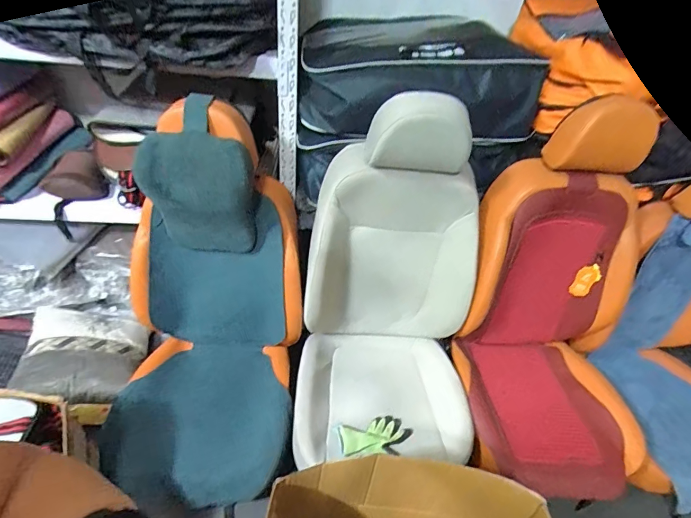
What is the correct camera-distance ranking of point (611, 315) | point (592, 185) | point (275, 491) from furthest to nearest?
point (611, 315) > point (592, 185) > point (275, 491)

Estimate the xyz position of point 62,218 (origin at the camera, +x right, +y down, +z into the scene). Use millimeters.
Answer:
(-958, -136, 1360)

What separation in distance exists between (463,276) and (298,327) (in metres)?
0.557

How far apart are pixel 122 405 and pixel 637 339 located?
1.829 m

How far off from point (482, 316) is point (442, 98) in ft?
2.114

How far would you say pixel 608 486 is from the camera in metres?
1.035

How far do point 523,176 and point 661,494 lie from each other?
1049mm

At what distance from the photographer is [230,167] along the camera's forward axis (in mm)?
1005

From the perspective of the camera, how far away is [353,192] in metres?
1.061

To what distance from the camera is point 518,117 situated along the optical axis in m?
1.109

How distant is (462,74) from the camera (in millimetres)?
1030

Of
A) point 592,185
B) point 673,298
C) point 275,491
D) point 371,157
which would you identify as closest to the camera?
point 275,491

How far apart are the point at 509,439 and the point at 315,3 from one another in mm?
1475

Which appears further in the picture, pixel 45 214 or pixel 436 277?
pixel 45 214

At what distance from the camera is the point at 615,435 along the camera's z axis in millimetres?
1113

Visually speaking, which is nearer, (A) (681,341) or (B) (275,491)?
(B) (275,491)

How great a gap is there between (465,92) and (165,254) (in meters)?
0.969

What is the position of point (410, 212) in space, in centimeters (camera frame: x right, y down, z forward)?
(18.0, -12.8, 111.1)

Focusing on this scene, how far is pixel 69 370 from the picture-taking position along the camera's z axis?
1299 millimetres

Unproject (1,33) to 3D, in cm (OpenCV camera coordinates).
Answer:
(-106.4, -69.9, 124.5)

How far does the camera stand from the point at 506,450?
106.8cm

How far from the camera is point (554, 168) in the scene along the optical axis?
1.023 metres

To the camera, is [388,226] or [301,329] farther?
[301,329]
